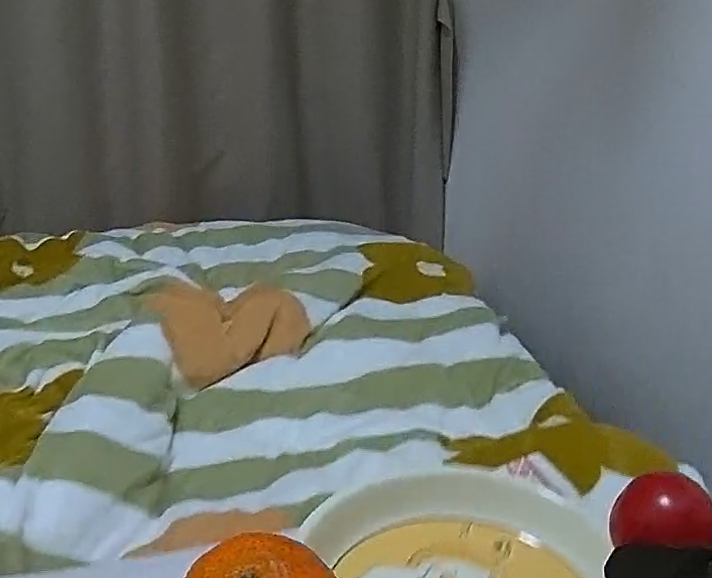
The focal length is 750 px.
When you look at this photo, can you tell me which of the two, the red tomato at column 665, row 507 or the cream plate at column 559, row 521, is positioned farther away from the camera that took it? cream plate
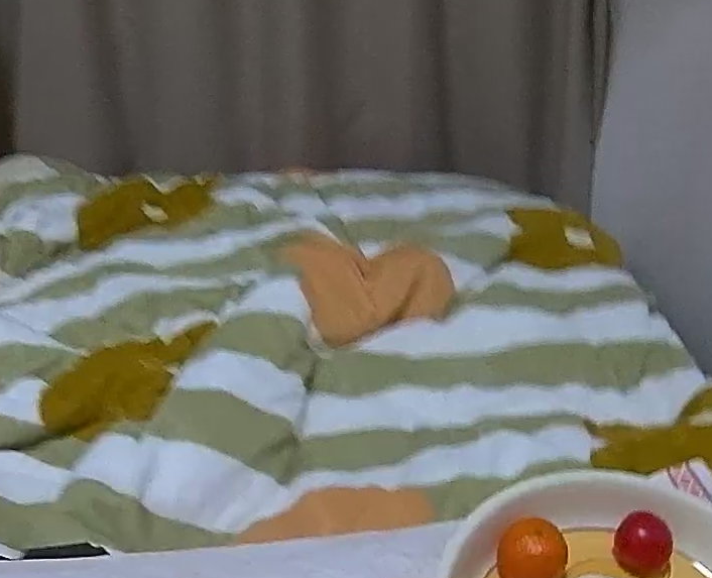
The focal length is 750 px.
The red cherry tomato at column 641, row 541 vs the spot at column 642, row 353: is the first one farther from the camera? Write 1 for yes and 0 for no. 0
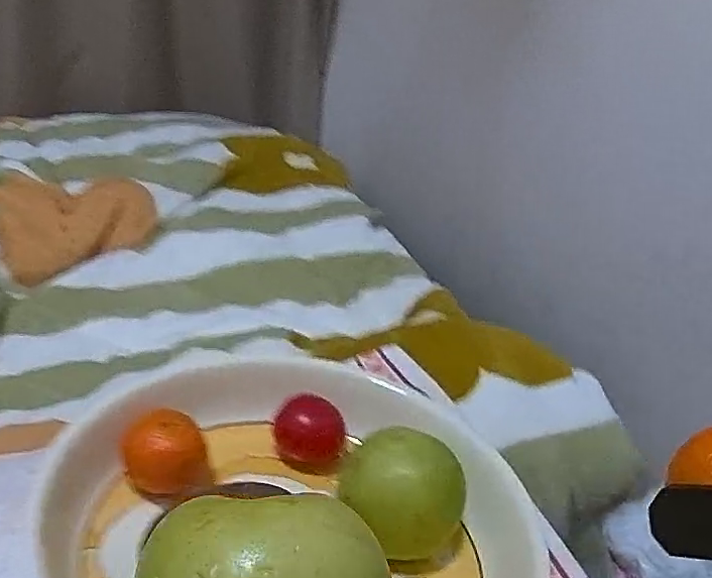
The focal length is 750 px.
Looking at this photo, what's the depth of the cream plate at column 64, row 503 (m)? 0.266
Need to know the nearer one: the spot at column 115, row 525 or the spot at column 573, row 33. spot at column 115, row 525
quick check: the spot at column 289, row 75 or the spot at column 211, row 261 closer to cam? spot at column 211, row 261
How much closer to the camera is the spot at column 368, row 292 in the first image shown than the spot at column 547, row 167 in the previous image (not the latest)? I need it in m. 0.357
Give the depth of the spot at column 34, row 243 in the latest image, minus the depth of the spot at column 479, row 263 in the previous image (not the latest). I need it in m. -0.256
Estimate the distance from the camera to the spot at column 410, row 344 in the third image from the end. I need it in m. 0.998
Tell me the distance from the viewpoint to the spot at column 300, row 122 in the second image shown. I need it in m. 1.411
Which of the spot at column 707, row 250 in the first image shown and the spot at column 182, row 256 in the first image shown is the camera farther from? spot at column 182, row 256 in the first image shown
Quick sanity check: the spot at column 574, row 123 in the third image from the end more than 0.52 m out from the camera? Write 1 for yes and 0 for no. 1
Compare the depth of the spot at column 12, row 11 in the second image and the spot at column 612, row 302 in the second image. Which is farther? spot at column 12, row 11 in the second image
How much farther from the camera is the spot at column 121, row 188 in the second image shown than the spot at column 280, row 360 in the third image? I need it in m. 0.863
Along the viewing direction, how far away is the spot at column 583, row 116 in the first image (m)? 1.095
